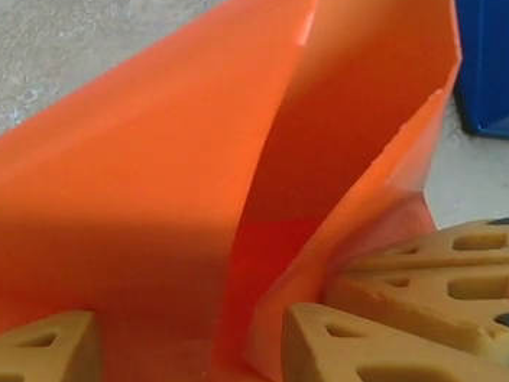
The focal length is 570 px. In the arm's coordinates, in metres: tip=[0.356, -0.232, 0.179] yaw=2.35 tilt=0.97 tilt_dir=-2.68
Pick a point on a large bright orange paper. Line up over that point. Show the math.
Large bright orange paper: pixel (182, 200)
Spot straight below the gripper: (187, 330)
Error right in the image ≈ -0.009 m
Error up in the image ≈ 0.016 m
Image right, in the arm's axes = (cos(yaw), sin(yaw)) = (cos(2.35), sin(2.35)) = (-0.703, 0.711)
Image up, in the arm's axes = (-sin(yaw), cos(yaw)) = (-0.711, -0.703)
Move = error right × image right + error up × image up = -0.009 × (-0.703, 0.711) + 0.016 × (-0.711, -0.703) = (-0.005, -0.018) m
Goal = tip + move = (0.356, -0.232) + (-0.005, -0.018) = (0.351, -0.250) m
Length of the move = √((-0.005)² + (-0.018)²) = 0.019 m
Lined up before moving (within 0.02 m)? 0.019 < 0.02, so yes
